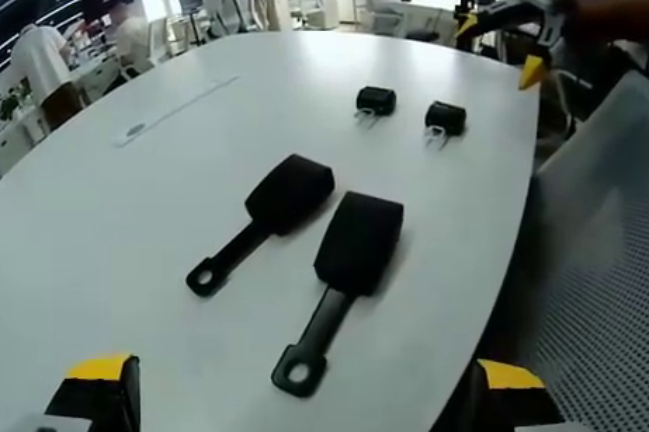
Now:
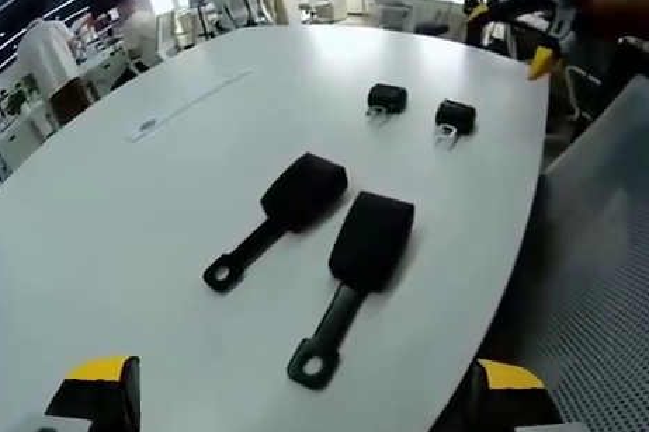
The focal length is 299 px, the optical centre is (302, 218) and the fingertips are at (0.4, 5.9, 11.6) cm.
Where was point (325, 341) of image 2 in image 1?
[311, 347]
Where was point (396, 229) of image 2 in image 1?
[385, 230]
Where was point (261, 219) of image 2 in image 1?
[246, 222]
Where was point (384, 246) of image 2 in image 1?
[371, 248]
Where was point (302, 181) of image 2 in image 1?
[288, 183]
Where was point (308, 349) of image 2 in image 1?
[293, 356]
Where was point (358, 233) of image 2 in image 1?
[345, 235]
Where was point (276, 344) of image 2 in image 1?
[260, 350]
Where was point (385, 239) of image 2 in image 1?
[373, 241]
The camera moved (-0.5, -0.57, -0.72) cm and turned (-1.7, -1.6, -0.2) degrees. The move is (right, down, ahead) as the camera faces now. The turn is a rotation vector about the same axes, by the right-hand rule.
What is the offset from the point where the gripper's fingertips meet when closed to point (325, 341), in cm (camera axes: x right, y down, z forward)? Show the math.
Same point in image 1: (311, 347)
Lens distortion: small
With the camera's turn undone = (311, 347) rotated by (1.7, 1.6, 0.2) degrees = (319, 337)
Parallax in x = 319 - 325 = -6 px, too small to triangulate
Depth ~ 19.6 cm
Right of the camera ~ 1.6 cm
Down from the camera ~ 8.6 cm
From the fingertips = (right, down, depth) - fingertips = (1.6, 8.6, 19.6) - (0.4, 5.9, 11.6) = (1.2, 2.7, 8.0) cm
Would closing now pinch that exact spot? no
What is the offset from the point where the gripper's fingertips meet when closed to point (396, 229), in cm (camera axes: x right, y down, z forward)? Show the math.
Same point in image 1: (385, 230)
Lens distortion: small
With the camera's turn undone = (385, 230) rotated by (1.7, 1.6, 0.2) degrees = (394, 221)
Parallax in y = 221 - 229 = -8 px, too small to triangulate
Depth ~ 21.8 cm
Right of the camera ~ 7.1 cm
Down from the camera ~ 0.8 cm
From the fingertips = (right, down, depth) - fingertips = (7.1, 0.8, 21.8) - (0.4, 5.9, 11.6) = (6.7, -5.1, 10.2) cm
Would closing now pinch that exact spot? no
